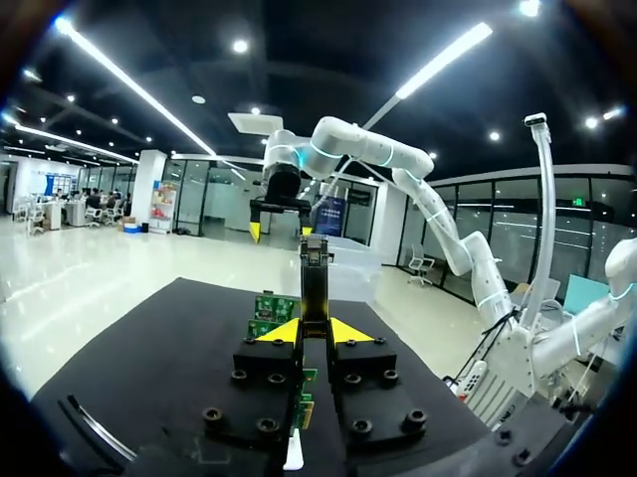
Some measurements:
Of point (495, 185) and point (406, 117), the camera is closer to point (406, 117).
Point (382, 156) appears at a camera distance of 1.9 feet.
The estimated depth of point (381, 108) from the camera is 7.0 feet.
The camera sees point (153, 256) at a depth of 9.4 feet.
From the viewpoint, point (171, 238) is farther than point (250, 127) by approximately 3.9 feet.
